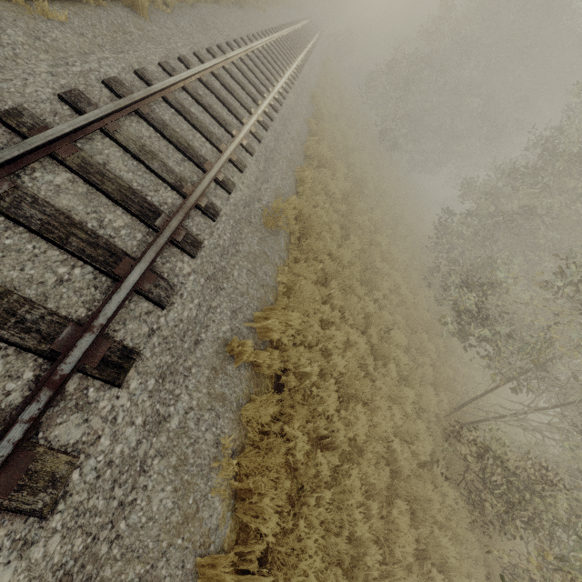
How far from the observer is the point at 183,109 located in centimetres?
571

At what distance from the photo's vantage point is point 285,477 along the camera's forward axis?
4109mm

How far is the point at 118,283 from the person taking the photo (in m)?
3.15

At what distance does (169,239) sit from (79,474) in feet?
8.84

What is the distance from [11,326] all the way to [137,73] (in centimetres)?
509

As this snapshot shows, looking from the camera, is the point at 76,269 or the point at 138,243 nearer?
the point at 76,269

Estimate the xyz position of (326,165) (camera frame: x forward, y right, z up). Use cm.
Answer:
(1213, 146, 521)

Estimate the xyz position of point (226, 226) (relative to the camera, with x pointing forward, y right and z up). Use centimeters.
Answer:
(510, -112, 112)

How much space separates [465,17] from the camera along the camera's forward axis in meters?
20.1

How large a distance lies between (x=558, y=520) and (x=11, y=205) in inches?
417

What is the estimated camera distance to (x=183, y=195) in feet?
15.1

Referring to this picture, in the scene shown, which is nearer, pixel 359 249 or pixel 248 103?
pixel 248 103

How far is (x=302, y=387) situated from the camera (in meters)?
5.36

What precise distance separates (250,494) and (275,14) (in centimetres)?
2677

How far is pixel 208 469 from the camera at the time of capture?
3.14 metres

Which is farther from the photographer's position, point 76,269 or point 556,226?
point 556,226

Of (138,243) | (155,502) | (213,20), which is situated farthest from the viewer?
(213,20)

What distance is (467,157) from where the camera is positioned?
28516mm

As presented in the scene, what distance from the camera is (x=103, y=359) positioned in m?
2.73

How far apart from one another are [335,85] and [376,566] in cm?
2997

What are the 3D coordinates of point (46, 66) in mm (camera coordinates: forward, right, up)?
(4039, -3389, 3111)

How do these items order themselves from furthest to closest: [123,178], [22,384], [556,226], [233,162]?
[556,226], [233,162], [123,178], [22,384]
